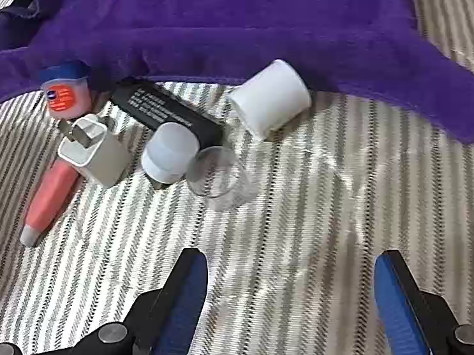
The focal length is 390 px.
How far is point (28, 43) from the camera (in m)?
0.28
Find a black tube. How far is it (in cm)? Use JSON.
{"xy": [164, 107], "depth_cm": 20.7}
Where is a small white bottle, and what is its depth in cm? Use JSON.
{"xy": [171, 152], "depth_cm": 17.5}
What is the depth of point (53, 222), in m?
0.19
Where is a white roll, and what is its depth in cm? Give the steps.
Location: (271, 99)
Endpoints: (240, 121), (301, 78)
Size in pixels = sqrt((301 - 240)**2 + (121 - 78)**2) = 75 px
True size ~ 3.5 cm
Depth = focal length * true size / size in pixels = 390 * 3.5 / 75 = 18.2 cm
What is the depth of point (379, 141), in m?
0.19
